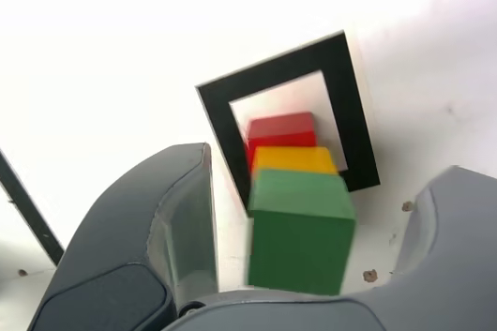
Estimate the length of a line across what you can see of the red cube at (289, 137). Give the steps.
Physical size ≈ 3.9 cm
Edges: (246, 145), (314, 134)
Apparent size = √((314 − 246)² + (145 − 134)²) = 69 px
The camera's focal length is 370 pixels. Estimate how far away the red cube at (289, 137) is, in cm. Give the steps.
Distance = focal length × physical size ÷ apparent size = 370 × 3.9 ÷ 69 = 20.9 cm
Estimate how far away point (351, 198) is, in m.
0.26
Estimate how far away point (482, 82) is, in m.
0.21
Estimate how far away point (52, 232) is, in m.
0.32
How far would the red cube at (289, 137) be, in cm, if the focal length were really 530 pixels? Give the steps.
Distance = focal length × physical size ÷ apparent size = 530 × 3.9 ÷ 69 = 30.0 cm
